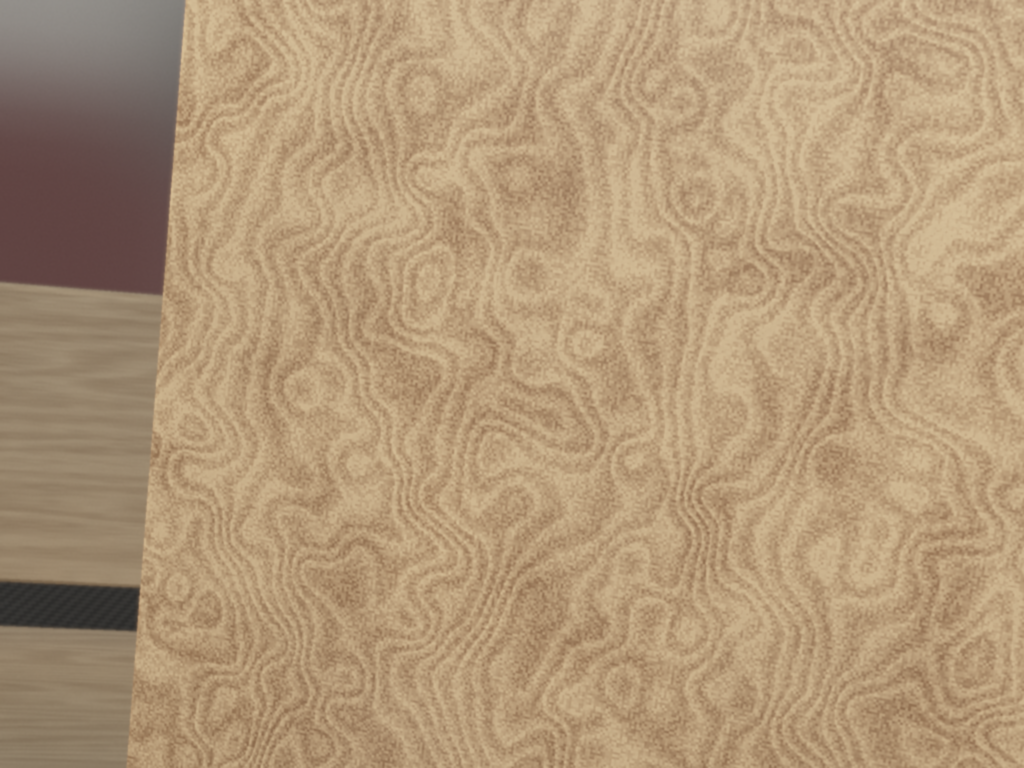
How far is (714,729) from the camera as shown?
0.300 m

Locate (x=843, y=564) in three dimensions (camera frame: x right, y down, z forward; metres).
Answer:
(0.055, 0.030, 0.290)

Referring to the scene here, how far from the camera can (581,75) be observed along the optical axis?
28.9 centimetres

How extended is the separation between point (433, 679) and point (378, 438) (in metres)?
0.045

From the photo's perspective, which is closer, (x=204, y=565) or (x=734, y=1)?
(x=734, y=1)

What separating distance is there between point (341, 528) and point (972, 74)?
13.4 cm

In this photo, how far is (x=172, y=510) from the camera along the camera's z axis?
0.321m

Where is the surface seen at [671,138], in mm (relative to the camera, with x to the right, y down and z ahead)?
(26, -41, 287)

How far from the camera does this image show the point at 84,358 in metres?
1.896

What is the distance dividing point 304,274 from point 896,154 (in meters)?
0.104

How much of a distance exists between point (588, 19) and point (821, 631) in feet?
0.360

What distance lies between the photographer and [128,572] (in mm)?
1953

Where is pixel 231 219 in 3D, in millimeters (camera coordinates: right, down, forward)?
(-50, -29, 309)

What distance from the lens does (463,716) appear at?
312 millimetres

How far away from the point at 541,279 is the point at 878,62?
0.217 ft

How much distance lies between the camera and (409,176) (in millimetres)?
300

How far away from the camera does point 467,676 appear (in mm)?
310

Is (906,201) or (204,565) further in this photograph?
(204,565)

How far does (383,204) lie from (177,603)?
0.085 meters

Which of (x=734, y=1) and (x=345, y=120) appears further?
(x=345, y=120)

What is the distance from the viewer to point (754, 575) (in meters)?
0.294
